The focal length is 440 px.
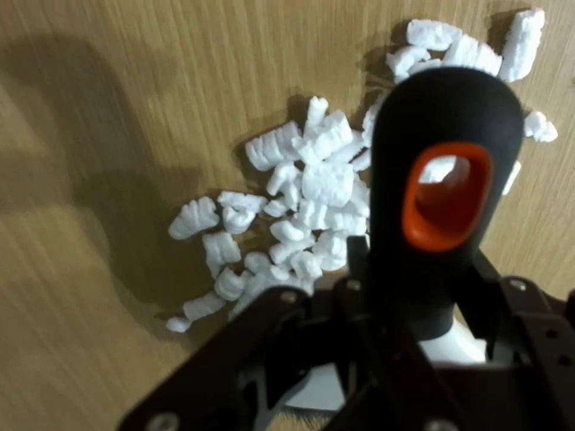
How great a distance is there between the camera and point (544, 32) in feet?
0.675

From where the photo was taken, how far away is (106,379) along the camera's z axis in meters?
0.352

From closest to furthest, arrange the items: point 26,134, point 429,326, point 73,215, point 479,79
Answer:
point 479,79 < point 429,326 < point 26,134 < point 73,215

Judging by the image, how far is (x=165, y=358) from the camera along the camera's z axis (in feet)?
1.120

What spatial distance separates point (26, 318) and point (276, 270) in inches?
6.61

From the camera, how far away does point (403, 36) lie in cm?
20.5

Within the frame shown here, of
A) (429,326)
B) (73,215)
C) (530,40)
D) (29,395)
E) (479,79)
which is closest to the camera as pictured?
(479,79)

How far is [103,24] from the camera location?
20.0cm

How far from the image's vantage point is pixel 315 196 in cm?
23.7

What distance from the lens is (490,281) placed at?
0.127m

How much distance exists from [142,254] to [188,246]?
0.092 feet

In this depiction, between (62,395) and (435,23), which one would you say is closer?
(435,23)

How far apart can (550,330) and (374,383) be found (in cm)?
4.3

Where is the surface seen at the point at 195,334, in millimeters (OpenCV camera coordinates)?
(-66, 86, 325)

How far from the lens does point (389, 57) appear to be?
0.682 ft

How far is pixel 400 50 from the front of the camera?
8.12 inches

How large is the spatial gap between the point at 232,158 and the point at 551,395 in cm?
19.5

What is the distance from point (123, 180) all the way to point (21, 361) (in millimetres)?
180

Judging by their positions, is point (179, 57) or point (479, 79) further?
point (179, 57)

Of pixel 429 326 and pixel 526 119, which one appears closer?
pixel 429 326

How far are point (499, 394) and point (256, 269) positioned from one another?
205mm

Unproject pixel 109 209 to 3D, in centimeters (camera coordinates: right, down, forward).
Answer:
(-9.8, -0.3, 25.5)

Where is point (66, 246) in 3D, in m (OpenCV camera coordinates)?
(-0.128, 0.018, 0.270)
